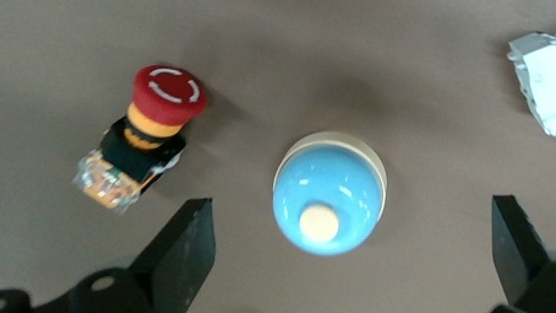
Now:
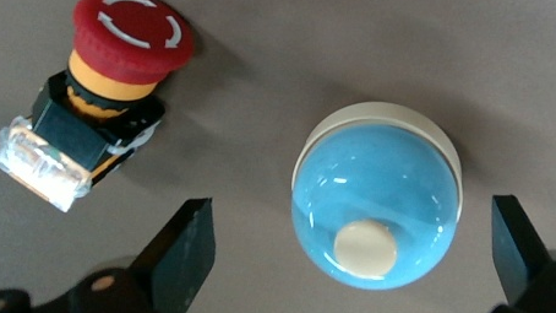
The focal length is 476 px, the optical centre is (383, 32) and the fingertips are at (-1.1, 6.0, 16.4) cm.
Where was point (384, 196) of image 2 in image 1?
[332, 191]
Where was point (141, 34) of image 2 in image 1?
[174, 93]
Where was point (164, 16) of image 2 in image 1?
[188, 80]
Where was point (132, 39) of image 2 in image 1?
[169, 97]
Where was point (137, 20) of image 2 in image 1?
[172, 84]
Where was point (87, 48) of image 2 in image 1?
[140, 103]
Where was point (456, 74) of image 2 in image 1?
[378, 111]
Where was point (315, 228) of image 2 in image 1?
[287, 214]
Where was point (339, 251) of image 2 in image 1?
[303, 227]
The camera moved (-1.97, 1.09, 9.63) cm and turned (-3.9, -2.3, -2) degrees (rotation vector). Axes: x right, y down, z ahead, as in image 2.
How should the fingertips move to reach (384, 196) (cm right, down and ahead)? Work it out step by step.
Match in image 1: (332, 191)
Lens distortion: small
Corrected for the turn = (332, 191) rotated by (3.9, 2.3, 2) degrees = (347, 154)
Disparity in y = 154 − 196 = -42 px
Pixels from centre = 154 − 32 = 122 px
Depth = (focal length × move down − pixels from centre × move ahead) / disparity = (476 × 1.09 − 122 × 9.63) / (-42) = (518.84 − 1174.86) / (-42) = -656.02 / (-42) = 15.6 cm
Right of the camera = (x − centre x) × depth / focal length = (384 − 383) × 15.6 / 476 = 0.0 cm
Down from the camera = (y − centre y) × depth / focal length = (196 − 32) × 15.6 / 476 = 5.4 cm
Offset = (right, down, depth) − fingertips = (0.0, 5.4, 15.6) − (-1.1, 6.0, 16.4) = (1.1, -0.6, -0.8) cm
Between the fingers? yes
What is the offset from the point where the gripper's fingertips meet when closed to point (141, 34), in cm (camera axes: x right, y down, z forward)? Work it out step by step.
Match in image 1: (174, 93)
Lens distortion: small
Corrected for the turn = (174, 93) rotated by (3.9, 2.3, 2) degrees = (196, 53)
Disparity in x = 196 − 141 = 55 px
Pixels from centre = 196 − 383 = -187 px
Depth = (focal length × move right − pixels from centre × move ahead) / disparity = (476 × (-1.97) − (-187) × 9.63) / 55 = (-937.72 − (-1800.81)) / 55 = 863.09 / 55 = 15.7 cm
Right of the camera = (x − centre x) × depth / focal length = (141 − 383) × 15.7 / 476 = -8.0 cm
Down from the camera = (y − centre y) × depth / focal length = (34 − 32) × 15.7 / 476 = 0.1 cm
Offset = (right, down, depth) − fingertips = (-8.0, 0.1, 15.7) − (-1.1, 6.0, 16.4) = (-6.9, -5.9, -0.7) cm
Between the fingers? no
